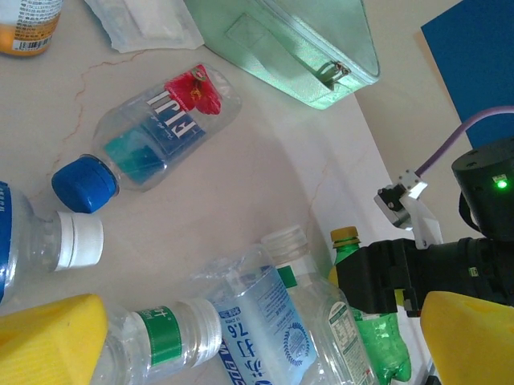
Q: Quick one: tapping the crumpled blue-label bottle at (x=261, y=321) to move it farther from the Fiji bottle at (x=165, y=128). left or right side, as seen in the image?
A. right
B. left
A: B.
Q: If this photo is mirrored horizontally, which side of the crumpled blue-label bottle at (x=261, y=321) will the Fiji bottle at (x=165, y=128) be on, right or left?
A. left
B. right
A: B.
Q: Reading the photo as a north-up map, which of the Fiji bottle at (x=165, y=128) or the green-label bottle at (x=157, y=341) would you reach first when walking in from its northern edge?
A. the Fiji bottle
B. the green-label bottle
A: A.
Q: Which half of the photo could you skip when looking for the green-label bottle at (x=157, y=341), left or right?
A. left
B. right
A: B.
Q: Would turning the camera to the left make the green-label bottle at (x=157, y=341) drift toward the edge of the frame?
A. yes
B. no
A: B.
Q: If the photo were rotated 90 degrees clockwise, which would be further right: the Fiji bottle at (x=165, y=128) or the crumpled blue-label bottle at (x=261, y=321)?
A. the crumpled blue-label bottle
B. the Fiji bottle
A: B.
